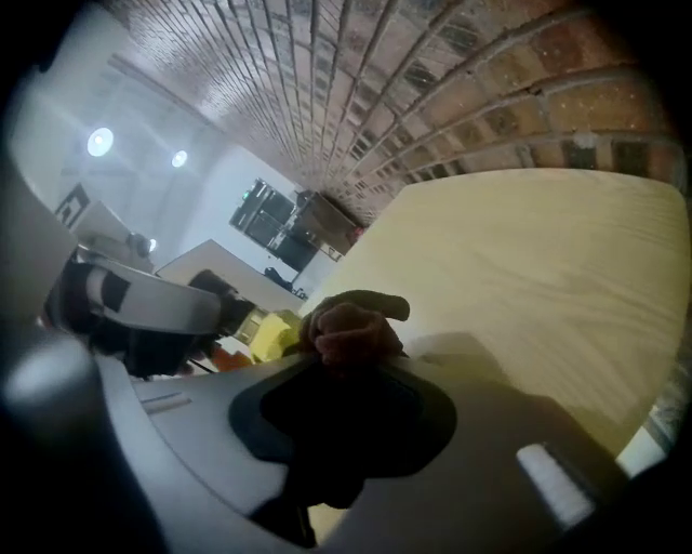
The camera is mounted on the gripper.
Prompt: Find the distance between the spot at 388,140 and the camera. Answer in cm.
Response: That's 34.7 centimeters.

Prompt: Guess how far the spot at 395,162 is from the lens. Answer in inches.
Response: The depth is 16.7 inches.

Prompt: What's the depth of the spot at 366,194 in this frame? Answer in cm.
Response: Around 89.5 centimeters.

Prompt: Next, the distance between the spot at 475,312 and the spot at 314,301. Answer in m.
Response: Straight line: 0.457 meters.

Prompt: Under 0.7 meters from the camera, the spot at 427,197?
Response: yes

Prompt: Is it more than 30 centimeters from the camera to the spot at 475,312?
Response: no

